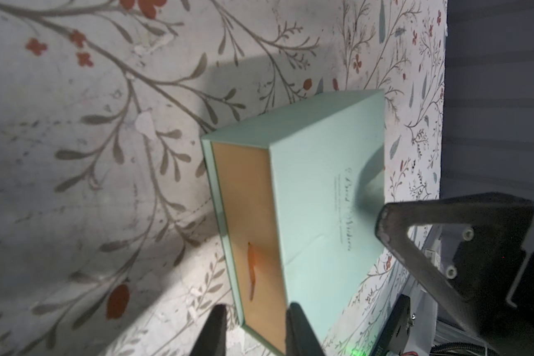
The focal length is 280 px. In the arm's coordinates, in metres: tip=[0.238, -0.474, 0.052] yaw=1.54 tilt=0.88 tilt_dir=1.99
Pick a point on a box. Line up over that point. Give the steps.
Box: pixel (294, 163)
Where the gripper would land: (200, 284)
Error right in the image ≈ 0.011 m
Error up in the image ≈ 0.049 m
Image right, in the arm's axes = (cos(yaw), sin(yaw)) = (cos(1.54), sin(1.54)) = (0.031, 1.000)
Image up, in the arm's axes = (-sin(yaw), cos(yaw)) = (-1.000, 0.031)
Move = error right × image right + error up × image up = 0.011 × (0.031, 1.000) + 0.049 × (-1.000, 0.031) = (-0.049, 0.013) m
New position = tip + move = (0.238, -0.474) + (-0.049, 0.013) = (0.189, -0.461) m
Length of the move = √((-0.049)² + 0.013²) = 0.051 m
Lined up before the move (within 0.02 m)? 0.051 ≥ 0.02, so no
